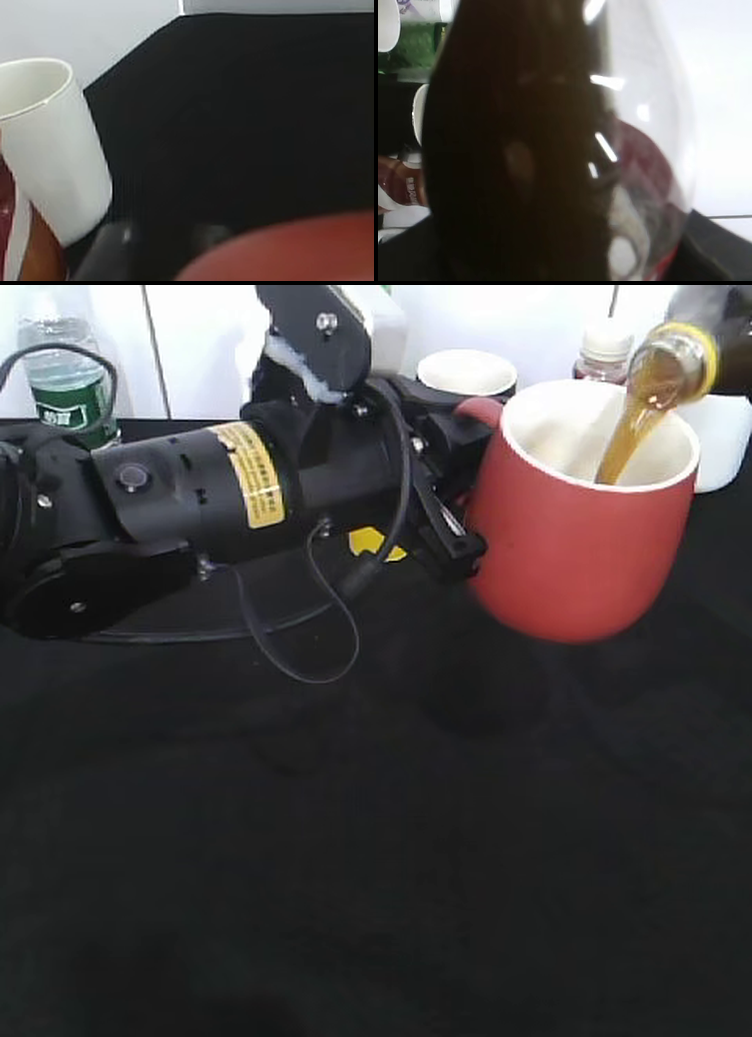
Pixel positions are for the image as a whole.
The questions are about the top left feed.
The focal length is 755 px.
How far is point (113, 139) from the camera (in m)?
0.518
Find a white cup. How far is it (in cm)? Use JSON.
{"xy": [46, 139], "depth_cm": 40.0}
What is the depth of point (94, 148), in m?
0.432
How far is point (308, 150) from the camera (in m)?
0.455
